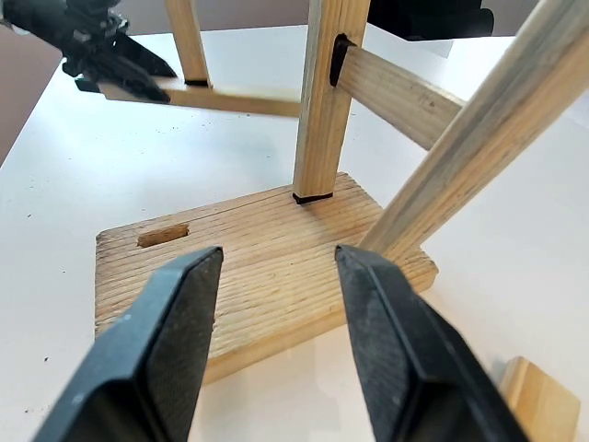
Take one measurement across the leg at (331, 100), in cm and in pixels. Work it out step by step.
True size ≈ 3.6 cm
Opposite edges: (303, 96), (350, 103)
Size in pixels = √((350 - 303)² + (103 - 96)²) = 48 px
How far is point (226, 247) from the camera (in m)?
0.213
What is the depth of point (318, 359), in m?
0.179
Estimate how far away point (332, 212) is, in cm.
24.0
